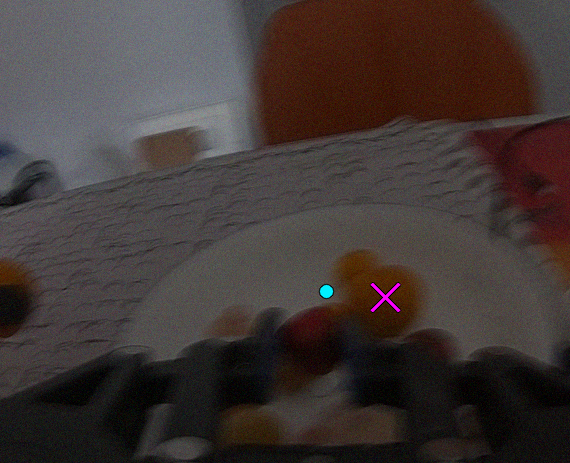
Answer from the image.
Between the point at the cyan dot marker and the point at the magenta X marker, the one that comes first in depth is the point at the magenta X marker.
